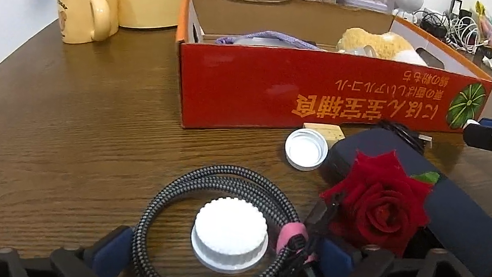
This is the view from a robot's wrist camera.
<question>Which do you think is wider in real life, the yellow mug or the white ribbed cap at column 229, row 233?</question>
<answer>yellow mug</answer>
<question>The white ribbed cap at column 229, row 233 doesn't move, so does the yellow mug have to travel farther from the camera or closer to the camera to get to it?</question>
<answer>closer</answer>
<question>Pretend the robot grabs the white ribbed cap at column 229, row 233 and brings it to the yellow mug. Does the gripper carry it left or right in the frame?</question>
<answer>left</answer>
<question>The white ribbed cap at column 229, row 233 stays where it is. Does the yellow mug need to move up or down in the image to get there?</question>
<answer>down</answer>
